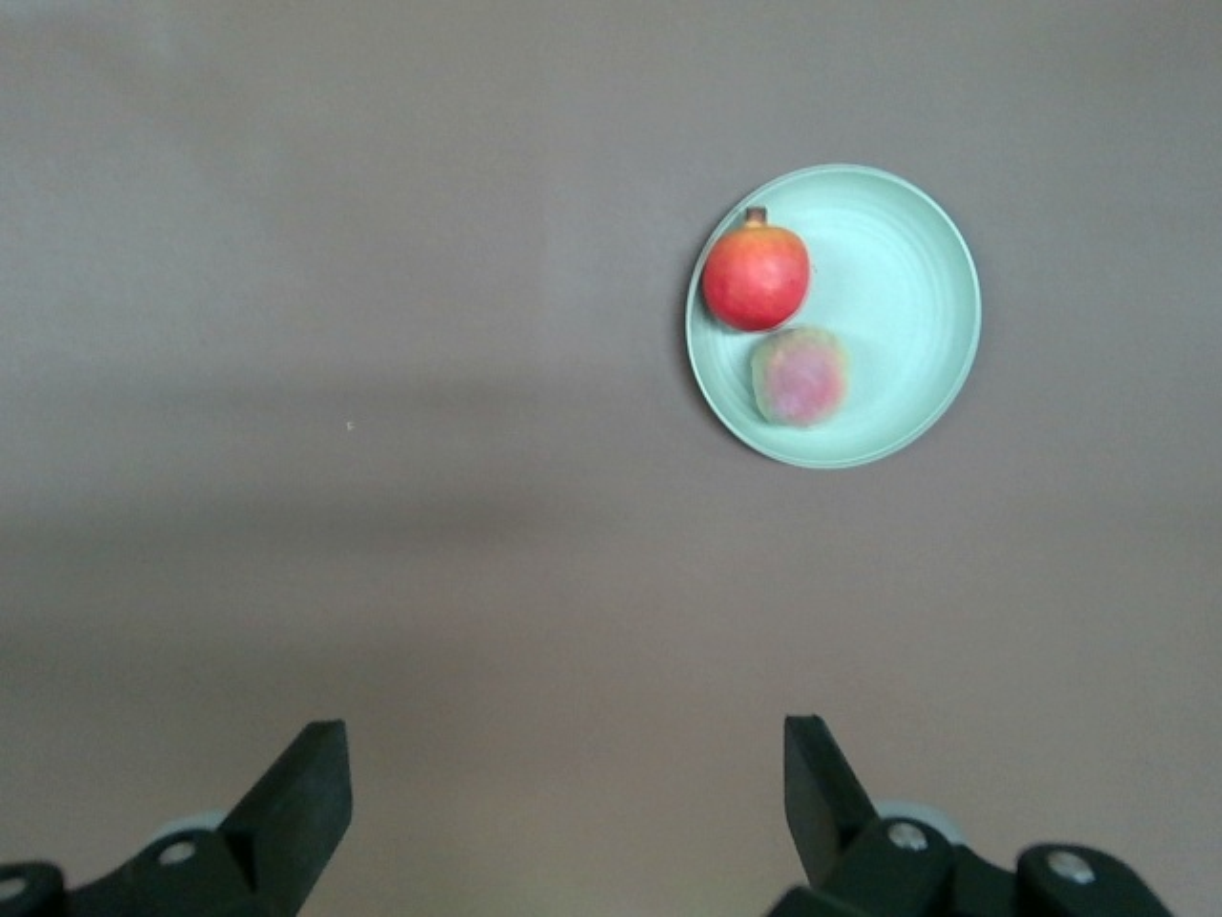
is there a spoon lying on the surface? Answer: no, there's no spoon in view.
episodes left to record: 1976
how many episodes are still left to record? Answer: there are 1976 episodes left to record.
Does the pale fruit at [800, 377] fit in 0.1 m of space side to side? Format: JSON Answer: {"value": true}
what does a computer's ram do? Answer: it temporarily holds the data and programs the computer is using right now.
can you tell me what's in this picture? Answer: a robot gripper's two dark fingers reach over a plain grey-brown surface where some fruit-like items sit on a mint-coloured plate.
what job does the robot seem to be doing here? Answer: probably moving fruit on or off a plate
